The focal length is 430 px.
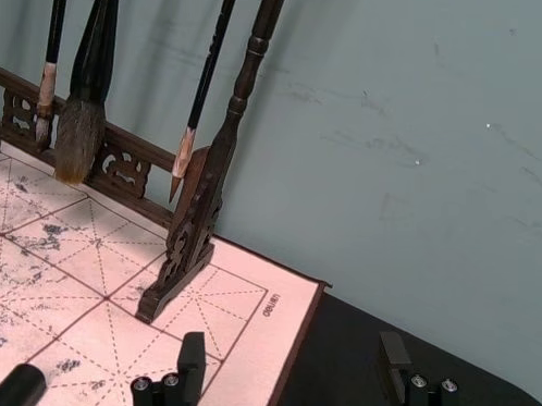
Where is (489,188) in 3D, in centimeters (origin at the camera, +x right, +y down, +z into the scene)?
(19.0, -1.2, 37.1)

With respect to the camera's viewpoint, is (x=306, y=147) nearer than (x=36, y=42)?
Yes

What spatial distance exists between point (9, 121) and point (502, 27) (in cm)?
40.7

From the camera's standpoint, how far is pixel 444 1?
0.334 m

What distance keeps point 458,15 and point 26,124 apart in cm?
36.7

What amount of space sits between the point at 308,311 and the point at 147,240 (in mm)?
162

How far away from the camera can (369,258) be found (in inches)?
16.60

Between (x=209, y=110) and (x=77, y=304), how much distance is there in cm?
21.3

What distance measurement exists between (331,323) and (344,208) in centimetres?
10.9

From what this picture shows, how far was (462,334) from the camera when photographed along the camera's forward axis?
0.421 meters

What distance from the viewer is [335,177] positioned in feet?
1.329

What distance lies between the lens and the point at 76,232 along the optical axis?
37.2 centimetres

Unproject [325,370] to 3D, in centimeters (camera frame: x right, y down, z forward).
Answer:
(4.3, 13.0, 32.8)

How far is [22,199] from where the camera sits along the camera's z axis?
0.385m

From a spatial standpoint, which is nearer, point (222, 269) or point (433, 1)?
point (433, 1)

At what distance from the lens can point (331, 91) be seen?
1.247 ft

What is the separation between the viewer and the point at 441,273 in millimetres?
407

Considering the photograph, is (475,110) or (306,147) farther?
(306,147)

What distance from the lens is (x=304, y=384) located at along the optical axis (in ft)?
1.012

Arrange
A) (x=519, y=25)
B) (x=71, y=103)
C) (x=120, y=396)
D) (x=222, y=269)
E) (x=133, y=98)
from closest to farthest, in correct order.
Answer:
(x=120, y=396) → (x=71, y=103) → (x=519, y=25) → (x=222, y=269) → (x=133, y=98)

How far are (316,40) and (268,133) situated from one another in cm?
9.3

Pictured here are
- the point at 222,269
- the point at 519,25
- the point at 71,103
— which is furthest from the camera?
the point at 222,269

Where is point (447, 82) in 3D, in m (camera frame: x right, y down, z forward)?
(0.145, -0.099, 0.352)
